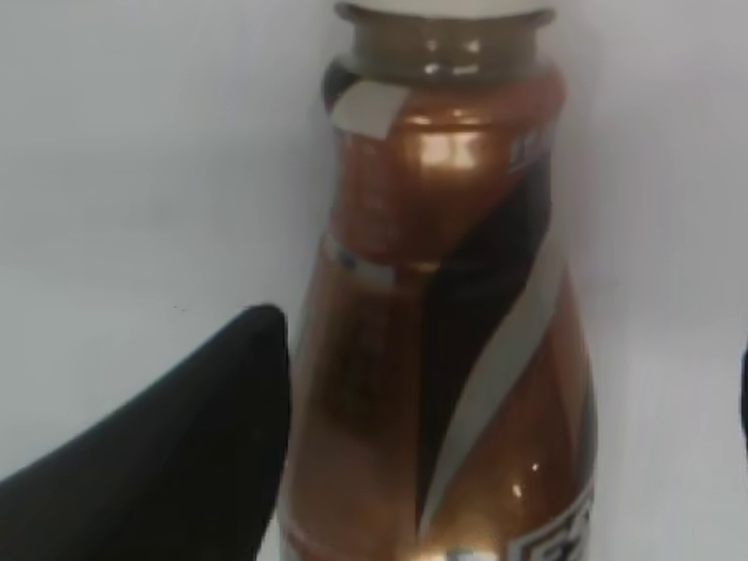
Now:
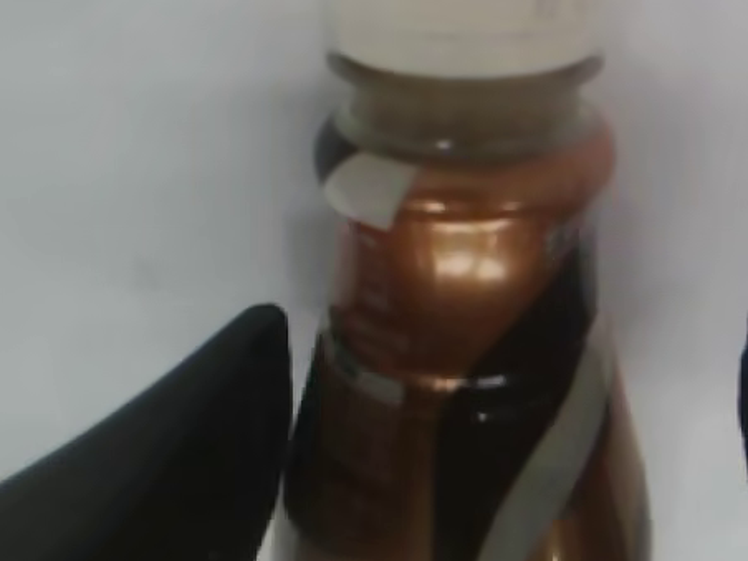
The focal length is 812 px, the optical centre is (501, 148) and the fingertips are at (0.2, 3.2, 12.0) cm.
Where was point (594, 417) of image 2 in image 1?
[548, 308]
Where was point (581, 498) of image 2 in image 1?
[536, 369]
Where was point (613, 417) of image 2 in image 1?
[562, 309]
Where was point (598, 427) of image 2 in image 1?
[550, 316]
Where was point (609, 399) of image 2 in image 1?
[560, 299]
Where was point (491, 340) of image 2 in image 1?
[466, 230]
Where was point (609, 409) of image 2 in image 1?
[560, 307]
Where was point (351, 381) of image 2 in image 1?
[350, 272]
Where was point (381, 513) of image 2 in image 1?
[376, 380]
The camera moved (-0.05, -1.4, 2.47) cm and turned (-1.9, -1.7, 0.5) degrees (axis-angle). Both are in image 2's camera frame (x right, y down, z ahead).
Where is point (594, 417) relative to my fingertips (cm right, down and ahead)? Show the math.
Same point in image 1: (548, 308)
Lens distortion: small
Without the rotation = (548, 308) rotated by (1.9, 1.7, -0.5) degrees = (573, 280)
Parallax in y = 280 − 417 = -137 px
Pixels from centre = 280 − 148 = 132 px
Depth = (focal length × move down − pixels from centre × move ahead) / parallax = (812 × (-1.4) − 132 × 2.47) / (-137) = (-1136.8 − 326.04) / (-137) = -1462.84 / (-137) = 10.7 cm
Right of the camera = (x − centre x) × depth / focal length = (594 − 501) × 10.7 / 812 = 1.2 cm
Down from the camera = (y − centre y) × depth / focal length = (417 − 148) × 10.7 / 812 = 3.5 cm
From the fingertips = (right, down, depth) − fingertips = (1.2, 3.5, 10.7) − (0.2, 3.2, 12.0) = (1.0, 0.3, -1.3) cm
Would closing now pinch that exact spot? yes
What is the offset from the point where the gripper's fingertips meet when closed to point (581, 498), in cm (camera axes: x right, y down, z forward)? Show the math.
Same point in image 1: (536, 369)
Lens distortion: small
Without the rotation = (536, 369) rotated by (1.9, 1.7, -0.5) degrees = (562, 340)
Parallax in y = 340 − 498 = -158 px
Pixels from centre = 340 − 148 = 192 px
Depth = (focal length × move down − pixels from centre × move ahead) / parallax = (812 × (-1.4) − 192 × 2.47) / (-158) = (-1136.8 − 474.24) / (-158) = -1611.04 / (-158) = 10.2 cm
Right of the camera = (x − centre x) × depth / focal length = (581 − 501) × 10.2 / 812 = 1.0 cm
Down from the camera = (y − centre y) × depth / focal length = (498 − 148) × 10.2 / 812 = 4.4 cm
From the fingertips = (right, down, depth) − fingertips = (1.0, 4.4, 10.2) − (0.2, 3.2, 12.0) = (0.8, 1.2, -1.8) cm
Would closing now pinch that exact spot? yes
